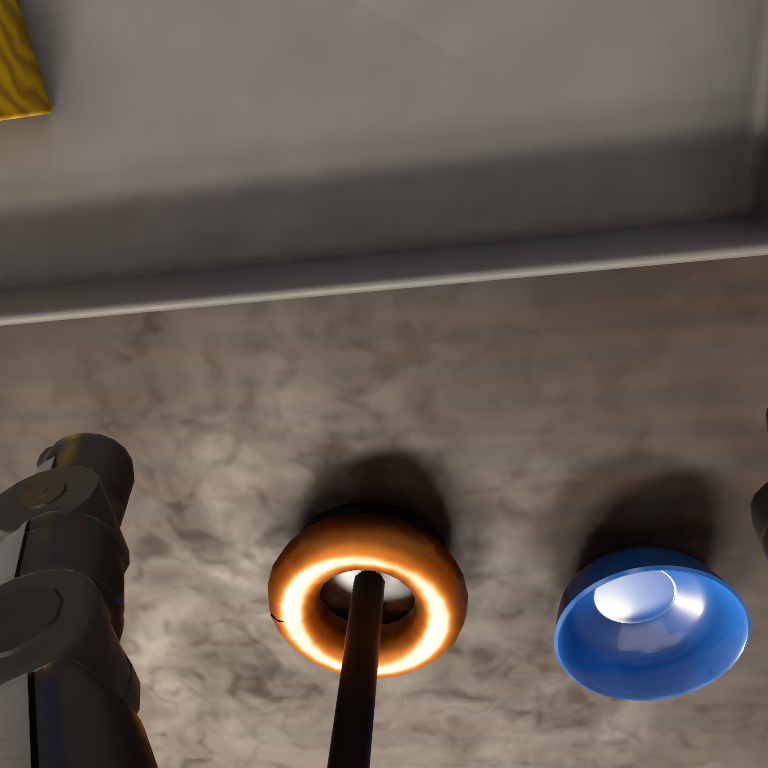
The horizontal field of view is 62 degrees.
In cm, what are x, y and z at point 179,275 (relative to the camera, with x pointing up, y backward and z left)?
(5.4, -31.7, 10.1)

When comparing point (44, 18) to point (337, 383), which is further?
point (337, 383)

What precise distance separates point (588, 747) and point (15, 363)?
1.560ft

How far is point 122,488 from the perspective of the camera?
13.2 centimetres

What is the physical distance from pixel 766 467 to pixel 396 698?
0.973ft

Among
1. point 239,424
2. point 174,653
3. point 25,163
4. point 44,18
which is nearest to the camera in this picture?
point 44,18

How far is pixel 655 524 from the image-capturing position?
0.39 metres

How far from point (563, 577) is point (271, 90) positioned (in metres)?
0.33

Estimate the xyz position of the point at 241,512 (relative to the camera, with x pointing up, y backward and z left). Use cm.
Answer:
(-8.0, -40.0, 8.9)

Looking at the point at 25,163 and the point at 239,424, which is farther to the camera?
the point at 239,424

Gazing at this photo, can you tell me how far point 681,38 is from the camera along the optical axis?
0.871ft

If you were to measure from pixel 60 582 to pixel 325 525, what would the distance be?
276mm

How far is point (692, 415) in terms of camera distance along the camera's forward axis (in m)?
0.35

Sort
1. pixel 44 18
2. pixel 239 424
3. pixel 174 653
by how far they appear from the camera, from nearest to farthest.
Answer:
pixel 44 18 → pixel 239 424 → pixel 174 653

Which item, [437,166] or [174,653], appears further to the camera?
[174,653]

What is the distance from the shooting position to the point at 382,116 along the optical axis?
11.27 inches

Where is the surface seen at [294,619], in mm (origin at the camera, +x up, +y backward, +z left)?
(-139, -379, 53)

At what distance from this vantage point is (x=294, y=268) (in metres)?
0.30

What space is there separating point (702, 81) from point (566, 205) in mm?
73

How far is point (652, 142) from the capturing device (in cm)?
28.4

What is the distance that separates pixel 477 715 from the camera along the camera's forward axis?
47.3cm

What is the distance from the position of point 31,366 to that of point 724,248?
13.99 inches

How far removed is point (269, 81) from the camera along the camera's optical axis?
0.28 m
